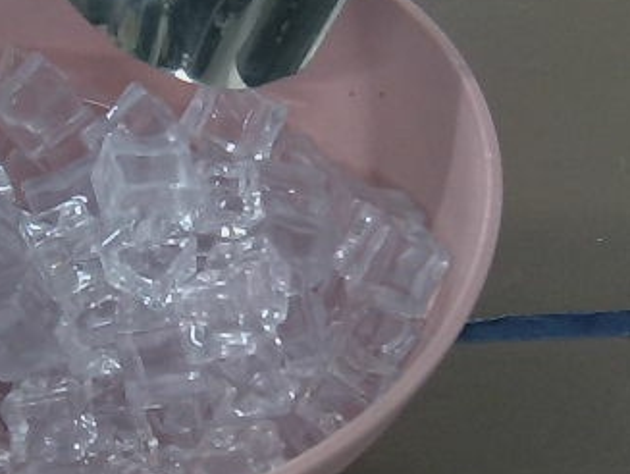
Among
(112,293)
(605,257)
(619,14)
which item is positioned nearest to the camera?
(112,293)

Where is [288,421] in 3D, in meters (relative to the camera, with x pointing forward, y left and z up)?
(0.216, 0.006, -0.045)

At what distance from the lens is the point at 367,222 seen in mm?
254

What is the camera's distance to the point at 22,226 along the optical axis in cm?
25.2

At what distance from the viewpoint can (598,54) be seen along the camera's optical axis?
0.40m

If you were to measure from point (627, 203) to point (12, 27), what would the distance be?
0.23 meters

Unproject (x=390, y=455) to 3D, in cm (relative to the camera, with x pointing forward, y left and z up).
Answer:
(27.7, -2.3, -6.8)

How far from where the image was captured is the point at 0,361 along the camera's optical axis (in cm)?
22.6

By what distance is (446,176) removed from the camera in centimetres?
24.2

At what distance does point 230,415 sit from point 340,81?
0.11 m

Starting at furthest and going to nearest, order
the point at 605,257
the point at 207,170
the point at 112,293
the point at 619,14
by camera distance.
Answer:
the point at 619,14 → the point at 605,257 → the point at 207,170 → the point at 112,293

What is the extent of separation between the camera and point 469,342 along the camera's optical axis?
0.30 m

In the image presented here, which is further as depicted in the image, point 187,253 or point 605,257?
point 605,257

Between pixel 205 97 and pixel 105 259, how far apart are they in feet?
0.23

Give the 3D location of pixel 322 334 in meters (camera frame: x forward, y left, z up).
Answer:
(0.235, -0.002, -0.025)

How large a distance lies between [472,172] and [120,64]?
133mm

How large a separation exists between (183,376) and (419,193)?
8.3cm

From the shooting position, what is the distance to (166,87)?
0.30 m

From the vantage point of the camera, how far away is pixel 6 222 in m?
0.25

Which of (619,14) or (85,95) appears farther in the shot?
(619,14)

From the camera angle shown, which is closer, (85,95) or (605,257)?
(85,95)

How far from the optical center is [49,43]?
292mm
